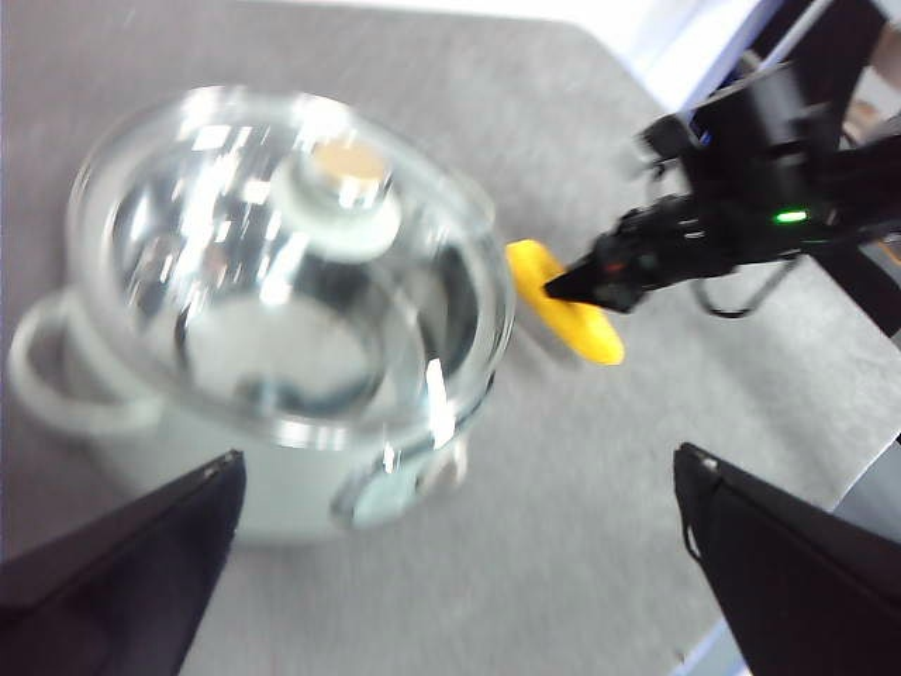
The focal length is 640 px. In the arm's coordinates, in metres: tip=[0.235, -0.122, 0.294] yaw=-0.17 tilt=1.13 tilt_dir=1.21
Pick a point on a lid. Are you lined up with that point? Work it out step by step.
Lid: at (296, 275)
Where the gripper would land if lowered vertically: below the image
Error right in the image: about -0.039 m
Error up in the image: about 0.269 m
Image right, in the arm's axes = (cos(yaw), sin(yaw)) = (cos(-0.17), sin(-0.17)) = (0.986, -0.169)
Image up, in the arm's axes = (-sin(yaw), cos(yaw)) = (0.169, 0.986)
Move = error right * image right + error up * image up = -0.039 * (0.986, -0.169) + 0.269 * (0.169, 0.986) = (0.007, 0.272) m
Target = tip + move = (0.235, -0.122) + (0.007, 0.272) = (0.242, 0.150) m
Distance to move = sqrt(0.007^2 + 0.272^2) = 0.272 m
Lined up (within 0.02 m)? 0.272 >= 0.02, so no
